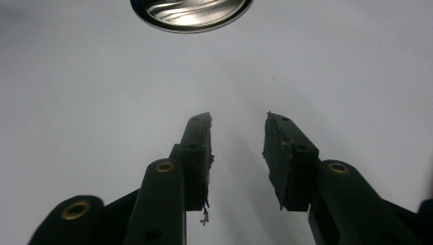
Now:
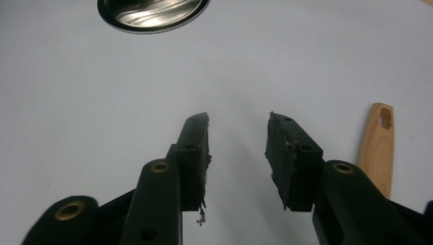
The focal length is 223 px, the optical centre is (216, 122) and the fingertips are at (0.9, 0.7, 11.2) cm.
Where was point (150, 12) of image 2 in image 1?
[187, 8]
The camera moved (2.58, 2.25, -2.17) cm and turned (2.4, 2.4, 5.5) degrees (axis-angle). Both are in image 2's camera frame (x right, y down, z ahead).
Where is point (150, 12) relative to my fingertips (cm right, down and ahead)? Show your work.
Same point in image 1: (187, 8)
Lens distortion: small
With the camera's turn undone = (187, 8) rotated by (-2.4, -2.4, -5.5) degrees = (168, 22)
Shift in x = 168 − 150 = 18 px
Pixels from centre = 168 − 216 = -48 px
Depth = (focal length × move right − pixels from centre × move ahead) ÷ shift = (223 × 2.58 − (-48) × (-2.17)) ÷ 18 = (575.34 − 104.16) ÷ 18 = 471.18 ÷ 18 = 26.2 cm
Right of the camera = (x − centre x) × depth ÷ focal length = (150 − 216) × 26.2 ÷ 223 = -7.8 cm
Down from the camera = (y − centre y) × depth ÷ focal length = (12 − 122) × 26.2 ÷ 223 = -12.9 cm
From the fingertips = (right, down, depth) − fingertips = (-7.8, -12.9, 26.2) − (0.9, 0.7, 11.2) = (-8.7, -13.6, 15.0) cm
Between the fingers? no
